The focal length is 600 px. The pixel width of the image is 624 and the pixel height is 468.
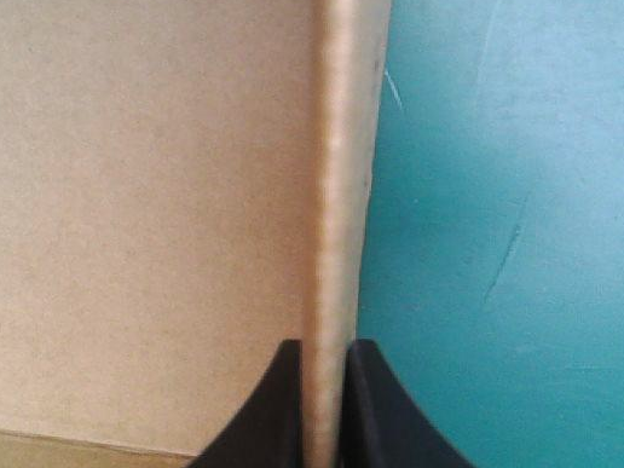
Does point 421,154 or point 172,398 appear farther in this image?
point 172,398

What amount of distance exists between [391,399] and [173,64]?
0.367 feet

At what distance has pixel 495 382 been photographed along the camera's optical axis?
18.4 cm

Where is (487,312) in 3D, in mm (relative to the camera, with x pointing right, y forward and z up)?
(52, 177, -23)

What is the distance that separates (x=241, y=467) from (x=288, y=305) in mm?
107

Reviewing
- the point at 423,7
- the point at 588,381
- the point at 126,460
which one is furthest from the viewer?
the point at 126,460

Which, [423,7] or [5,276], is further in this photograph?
[5,276]

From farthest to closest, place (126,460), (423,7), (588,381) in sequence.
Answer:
(126,460), (588,381), (423,7)

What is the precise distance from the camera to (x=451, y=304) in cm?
17.8

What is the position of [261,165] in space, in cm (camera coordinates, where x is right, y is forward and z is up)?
(-1.4, 16.9, 2.0)

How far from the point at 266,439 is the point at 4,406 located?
0.16m

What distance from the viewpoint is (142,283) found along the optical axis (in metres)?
0.19

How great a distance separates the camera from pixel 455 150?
0.537 feet

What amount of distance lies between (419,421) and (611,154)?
106 millimetres

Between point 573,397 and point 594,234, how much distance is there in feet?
0.17

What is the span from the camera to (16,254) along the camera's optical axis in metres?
0.19

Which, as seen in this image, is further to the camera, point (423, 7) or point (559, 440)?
point (559, 440)

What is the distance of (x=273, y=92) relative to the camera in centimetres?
16.2

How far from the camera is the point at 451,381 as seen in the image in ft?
0.61

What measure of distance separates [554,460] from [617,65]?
0.395 ft

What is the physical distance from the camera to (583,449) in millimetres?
187

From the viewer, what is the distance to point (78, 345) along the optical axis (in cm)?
19.7

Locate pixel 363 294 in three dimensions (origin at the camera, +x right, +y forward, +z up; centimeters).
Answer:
(1.6, 18.1, -1.8)
